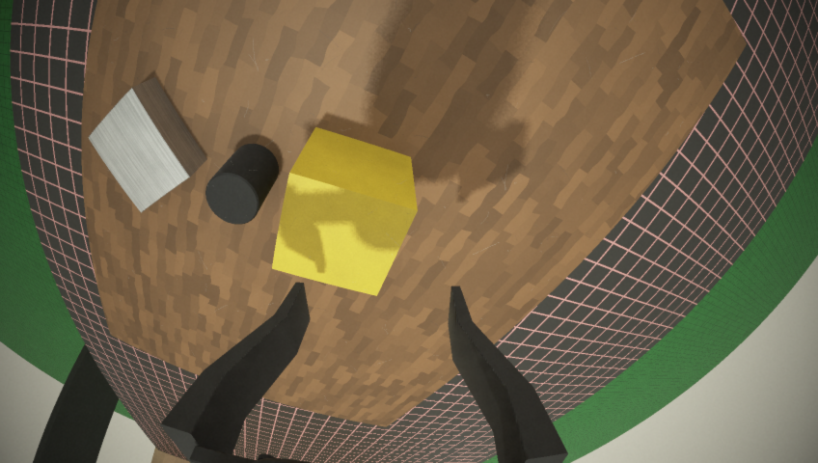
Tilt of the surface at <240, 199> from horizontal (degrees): 0°
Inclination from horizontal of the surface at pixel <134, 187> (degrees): 0°
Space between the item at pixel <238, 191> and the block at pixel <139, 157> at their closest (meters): 0.019 m
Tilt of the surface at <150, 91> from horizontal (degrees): 90°
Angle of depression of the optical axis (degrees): 53°
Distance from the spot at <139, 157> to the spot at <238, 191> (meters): 0.083 m
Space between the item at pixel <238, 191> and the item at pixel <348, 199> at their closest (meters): 0.016 m
